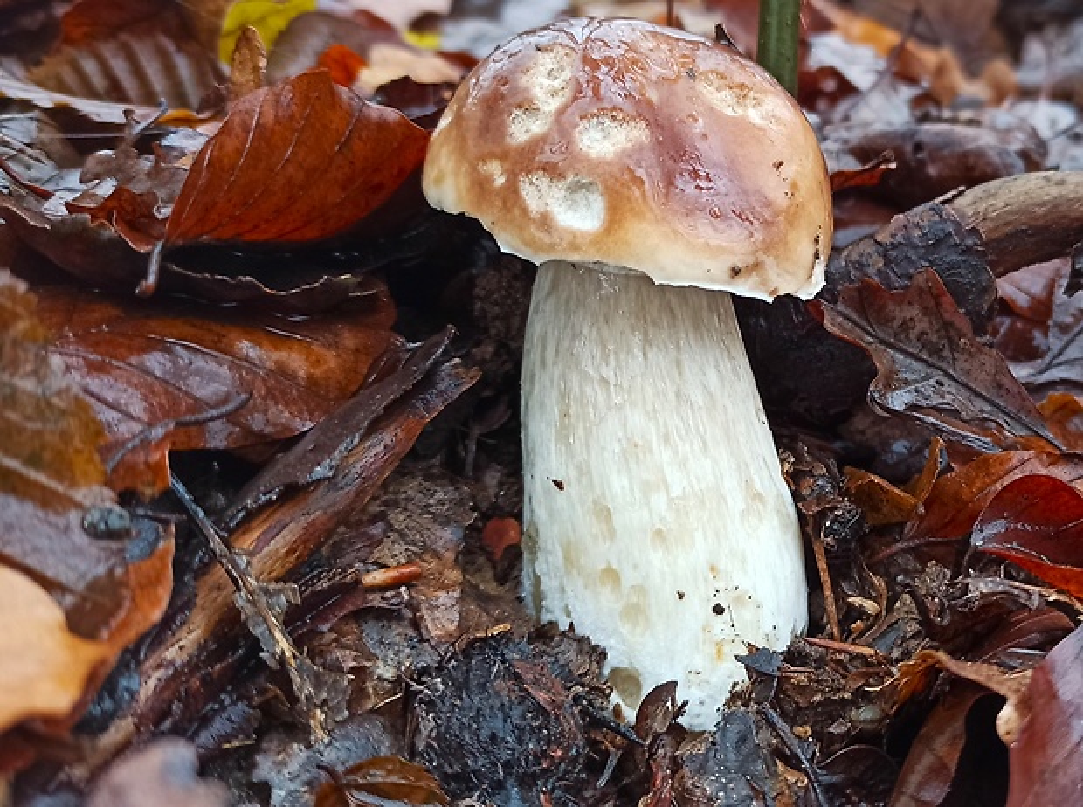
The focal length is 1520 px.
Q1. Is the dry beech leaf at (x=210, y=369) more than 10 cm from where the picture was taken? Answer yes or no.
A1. yes

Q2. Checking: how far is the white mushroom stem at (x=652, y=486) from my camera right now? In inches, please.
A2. about 10.6 in

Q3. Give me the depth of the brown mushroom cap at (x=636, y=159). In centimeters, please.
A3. about 23.9 cm

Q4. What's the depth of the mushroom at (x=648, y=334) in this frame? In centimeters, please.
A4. about 27.1 cm

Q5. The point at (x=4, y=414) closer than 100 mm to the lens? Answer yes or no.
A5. no

